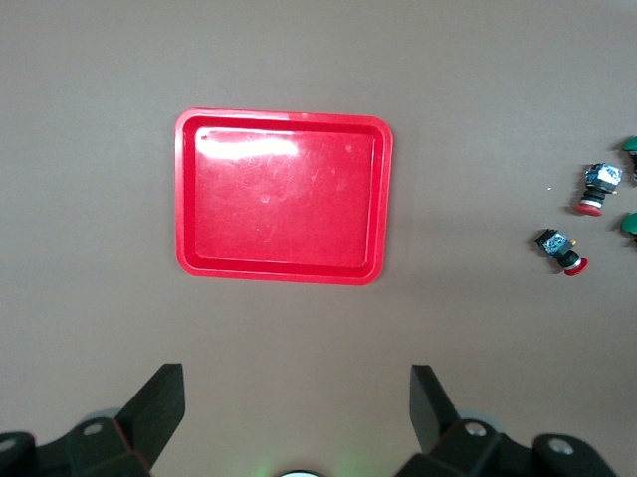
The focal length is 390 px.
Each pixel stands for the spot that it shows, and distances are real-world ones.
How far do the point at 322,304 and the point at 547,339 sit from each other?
400 millimetres

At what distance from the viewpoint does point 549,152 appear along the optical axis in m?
0.615

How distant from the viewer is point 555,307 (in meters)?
0.661

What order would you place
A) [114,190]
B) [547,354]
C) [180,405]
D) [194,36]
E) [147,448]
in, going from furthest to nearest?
1. [547,354]
2. [114,190]
3. [194,36]
4. [180,405]
5. [147,448]

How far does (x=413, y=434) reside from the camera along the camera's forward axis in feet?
2.322

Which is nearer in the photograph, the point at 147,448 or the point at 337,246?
the point at 147,448

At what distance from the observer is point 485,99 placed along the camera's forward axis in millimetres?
601

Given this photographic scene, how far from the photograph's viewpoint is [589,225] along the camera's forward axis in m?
0.636

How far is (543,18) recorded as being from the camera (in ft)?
1.897

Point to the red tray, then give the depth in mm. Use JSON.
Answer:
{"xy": [284, 199], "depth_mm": 632}

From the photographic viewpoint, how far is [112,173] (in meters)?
0.627

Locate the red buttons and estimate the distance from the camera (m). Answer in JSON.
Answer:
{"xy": [561, 247], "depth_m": 0.614}

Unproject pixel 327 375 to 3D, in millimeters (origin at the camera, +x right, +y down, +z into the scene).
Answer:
(11, 237, 688)

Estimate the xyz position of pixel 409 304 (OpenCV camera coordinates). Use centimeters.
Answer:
(15.1, 10.6, 66.3)

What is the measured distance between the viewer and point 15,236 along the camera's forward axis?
2.126 feet

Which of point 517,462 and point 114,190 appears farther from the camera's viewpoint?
point 114,190

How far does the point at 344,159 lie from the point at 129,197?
0.359 meters

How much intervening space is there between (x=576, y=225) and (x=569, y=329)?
18.4 cm

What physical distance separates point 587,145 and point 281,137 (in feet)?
1.610
